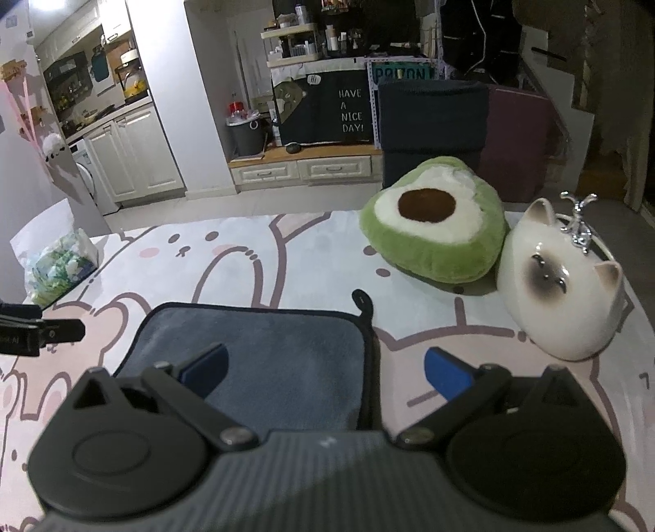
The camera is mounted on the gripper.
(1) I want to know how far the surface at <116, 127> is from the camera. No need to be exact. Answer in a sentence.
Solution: The depth is 1.8 m.
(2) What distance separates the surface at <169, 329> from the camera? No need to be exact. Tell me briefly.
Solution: 0.3 m or so.
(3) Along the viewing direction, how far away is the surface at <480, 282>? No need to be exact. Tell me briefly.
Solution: 0.3 m from the camera.
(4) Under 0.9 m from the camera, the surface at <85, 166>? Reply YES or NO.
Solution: NO.
